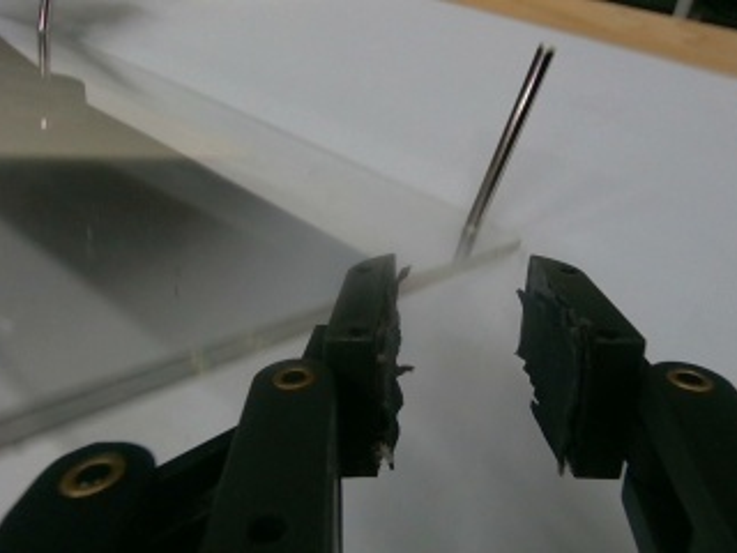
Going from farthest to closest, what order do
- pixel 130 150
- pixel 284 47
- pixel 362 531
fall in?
pixel 284 47, pixel 130 150, pixel 362 531

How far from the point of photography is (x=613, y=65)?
0.254 m

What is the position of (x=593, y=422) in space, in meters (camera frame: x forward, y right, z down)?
(0.073, 0.034, 0.022)

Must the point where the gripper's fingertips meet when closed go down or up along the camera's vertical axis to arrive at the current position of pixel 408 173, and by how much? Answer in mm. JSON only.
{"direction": "up", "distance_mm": 54}

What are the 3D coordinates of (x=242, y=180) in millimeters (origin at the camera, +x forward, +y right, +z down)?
(233, -56, -43)

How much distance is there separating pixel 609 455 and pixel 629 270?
0.397 ft

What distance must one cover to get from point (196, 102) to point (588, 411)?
26.5 centimetres

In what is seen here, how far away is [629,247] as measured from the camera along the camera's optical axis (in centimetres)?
18.2

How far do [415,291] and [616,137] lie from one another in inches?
4.91

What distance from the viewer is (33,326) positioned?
195 mm

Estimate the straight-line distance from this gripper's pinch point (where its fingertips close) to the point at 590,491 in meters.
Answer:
0.072

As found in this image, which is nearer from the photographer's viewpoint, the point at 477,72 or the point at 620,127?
the point at 620,127

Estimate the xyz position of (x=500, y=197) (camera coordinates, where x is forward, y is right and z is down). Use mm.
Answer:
(206, 56, -33)

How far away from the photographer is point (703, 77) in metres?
0.239

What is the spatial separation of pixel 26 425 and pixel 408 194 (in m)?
0.159

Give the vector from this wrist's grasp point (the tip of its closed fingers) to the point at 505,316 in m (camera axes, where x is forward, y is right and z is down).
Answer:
(0.060, 0.029, 0.006)

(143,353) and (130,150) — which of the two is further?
(130,150)

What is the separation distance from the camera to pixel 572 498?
0.439 ft

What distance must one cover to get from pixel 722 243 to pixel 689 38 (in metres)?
0.193

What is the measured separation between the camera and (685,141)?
0.213 meters

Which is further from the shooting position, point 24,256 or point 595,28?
point 595,28

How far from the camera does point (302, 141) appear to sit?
24.5 cm

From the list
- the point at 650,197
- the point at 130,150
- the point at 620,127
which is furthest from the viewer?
the point at 130,150

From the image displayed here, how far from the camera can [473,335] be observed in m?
0.168

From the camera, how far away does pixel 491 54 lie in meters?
0.274

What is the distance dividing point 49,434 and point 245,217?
10.3cm

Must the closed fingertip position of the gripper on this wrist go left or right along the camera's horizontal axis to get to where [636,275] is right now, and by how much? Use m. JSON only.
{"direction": "right", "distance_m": 0.079}
